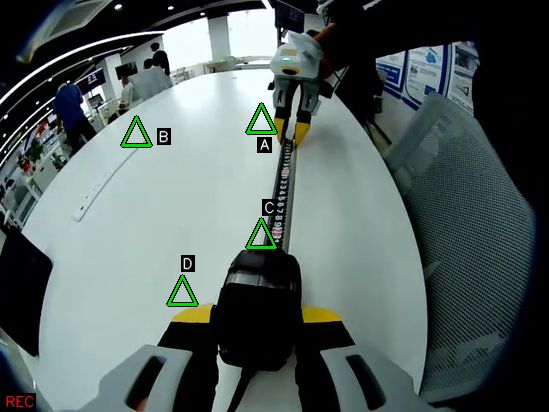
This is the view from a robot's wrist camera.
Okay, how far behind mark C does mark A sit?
211 millimeters
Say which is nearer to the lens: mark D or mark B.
mark D
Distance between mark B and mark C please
590 millimeters
